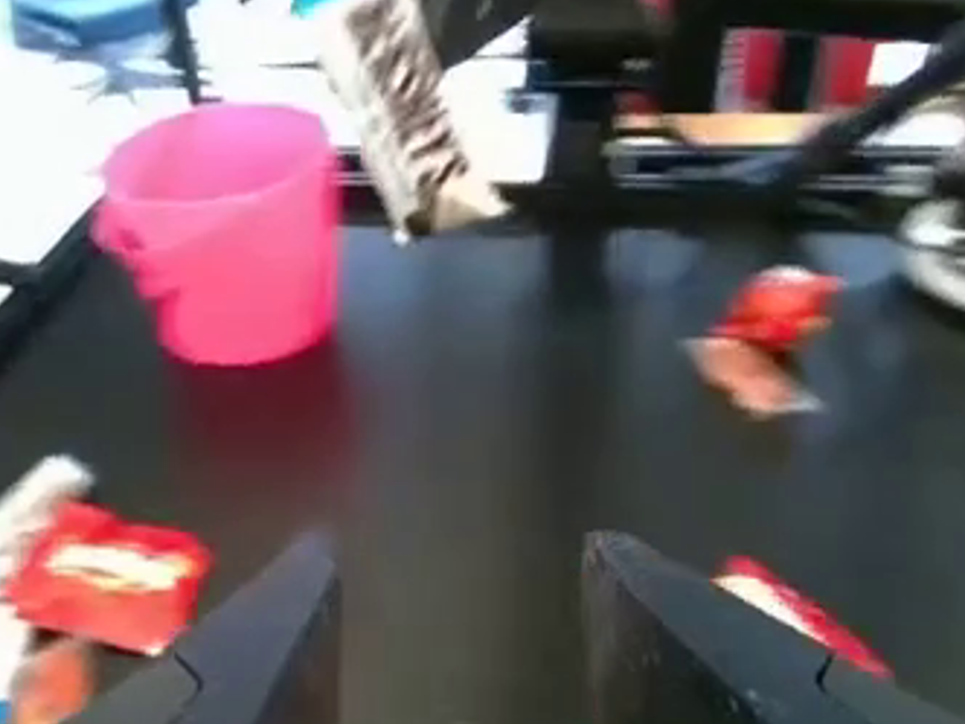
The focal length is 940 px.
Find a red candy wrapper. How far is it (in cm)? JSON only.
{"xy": [108, 580], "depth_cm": 42.8}
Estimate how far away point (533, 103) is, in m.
0.788
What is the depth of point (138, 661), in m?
0.406
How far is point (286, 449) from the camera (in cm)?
50.6
